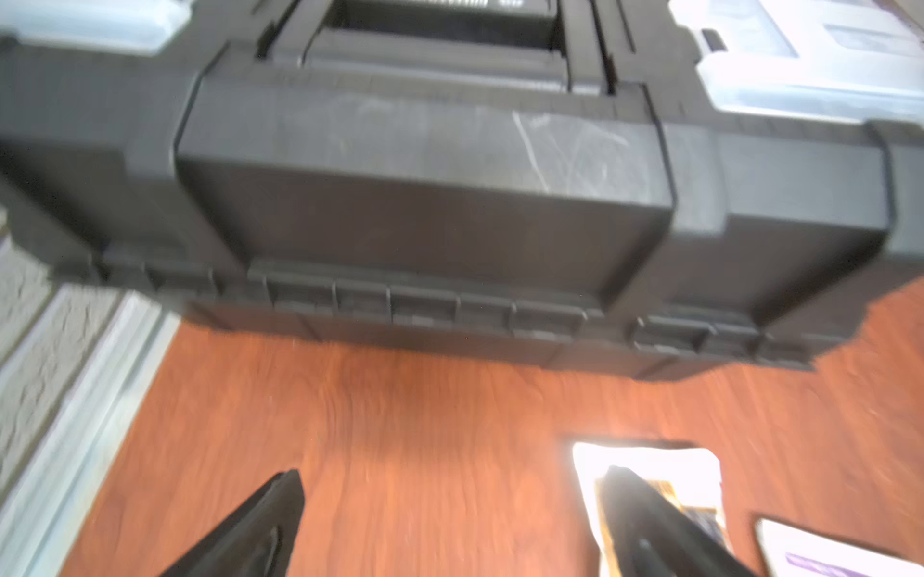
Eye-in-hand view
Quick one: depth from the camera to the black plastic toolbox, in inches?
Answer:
4.2 in
